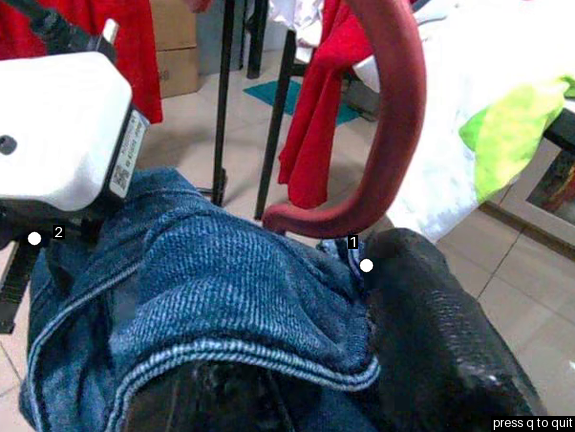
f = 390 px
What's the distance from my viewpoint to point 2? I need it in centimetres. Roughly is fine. ~16 centimetres.
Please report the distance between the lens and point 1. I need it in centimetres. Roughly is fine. ~9 centimetres.
